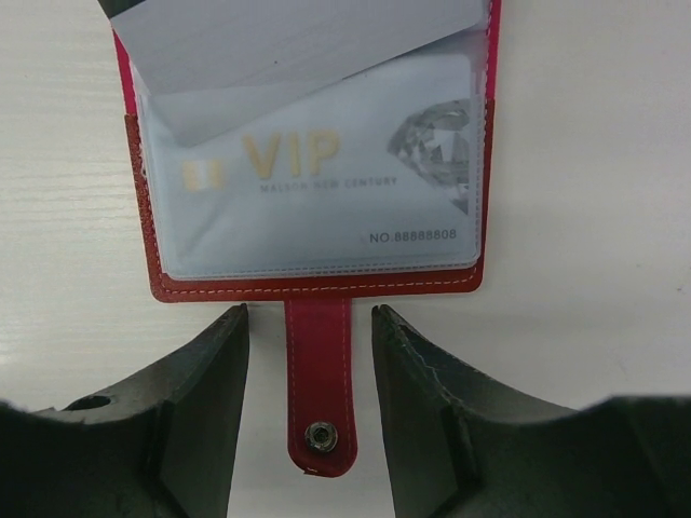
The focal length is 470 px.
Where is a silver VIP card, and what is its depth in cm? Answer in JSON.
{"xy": [330, 191], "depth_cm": 13.1}
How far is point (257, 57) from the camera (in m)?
0.120
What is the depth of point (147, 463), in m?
0.058
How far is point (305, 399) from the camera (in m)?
0.144
